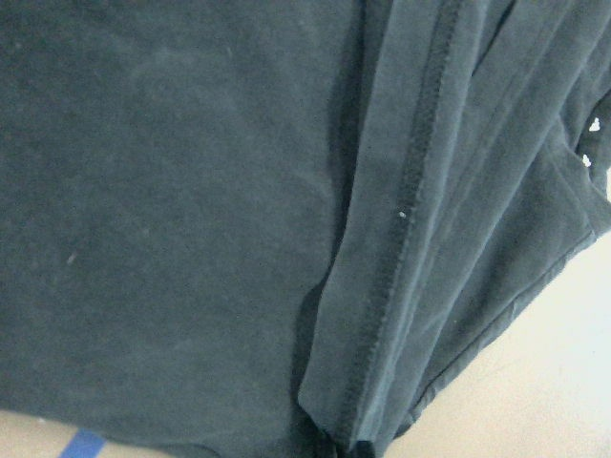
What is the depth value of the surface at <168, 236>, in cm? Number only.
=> 12.9
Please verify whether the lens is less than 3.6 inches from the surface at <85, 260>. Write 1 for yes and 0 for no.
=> 0
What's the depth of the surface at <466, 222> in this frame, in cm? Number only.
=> 17.4
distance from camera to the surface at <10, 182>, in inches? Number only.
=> 4.3
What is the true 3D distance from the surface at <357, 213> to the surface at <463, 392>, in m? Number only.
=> 0.114
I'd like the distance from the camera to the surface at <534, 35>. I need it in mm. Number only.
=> 176
